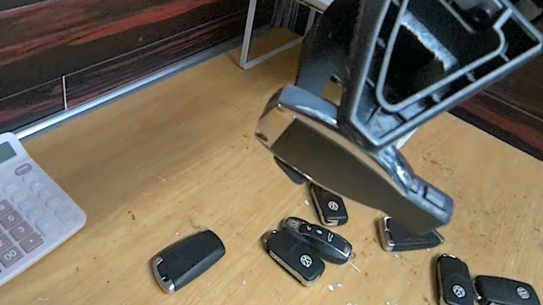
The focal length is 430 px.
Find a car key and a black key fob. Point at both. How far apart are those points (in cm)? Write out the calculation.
Car key: pixel (509, 295), depth ≈ 45.8 cm
Black key fob: pixel (196, 253), depth ≈ 44.0 cm
Difference in the image plane ≈ 33.6 cm
Depth difference = 45.8 − 44.0 = 1.8 cm
Straight-line distance = √(difference in the image plane² + depth difference²) = √(33.6² + 1.8²) = 33.6 cm
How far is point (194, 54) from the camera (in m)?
0.821
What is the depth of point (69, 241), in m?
0.450
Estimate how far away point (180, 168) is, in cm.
55.3
